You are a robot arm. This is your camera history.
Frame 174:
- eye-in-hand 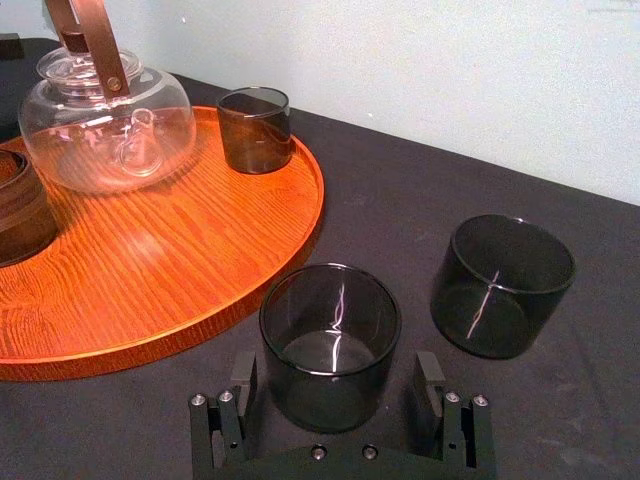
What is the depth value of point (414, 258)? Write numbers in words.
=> two hundred ninety-three millimetres
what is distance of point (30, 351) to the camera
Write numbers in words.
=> two hundred twenty-four millimetres
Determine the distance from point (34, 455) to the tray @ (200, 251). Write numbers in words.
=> one hundred forty-nine millimetres
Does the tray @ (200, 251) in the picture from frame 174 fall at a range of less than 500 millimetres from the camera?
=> yes
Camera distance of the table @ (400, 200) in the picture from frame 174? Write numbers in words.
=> three hundred forty-nine millimetres
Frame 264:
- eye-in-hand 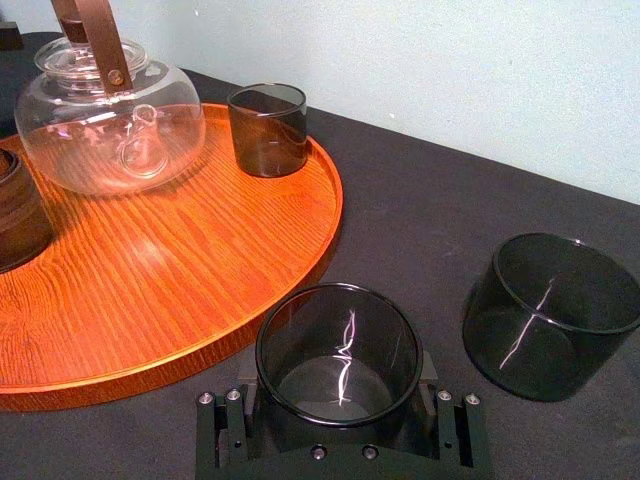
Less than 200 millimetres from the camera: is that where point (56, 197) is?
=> no
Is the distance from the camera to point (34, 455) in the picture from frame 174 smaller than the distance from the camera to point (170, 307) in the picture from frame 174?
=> yes
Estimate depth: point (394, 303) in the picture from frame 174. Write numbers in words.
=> one hundred ninety-three millimetres
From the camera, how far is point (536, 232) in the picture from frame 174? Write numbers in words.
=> two hundred thirty-three millimetres
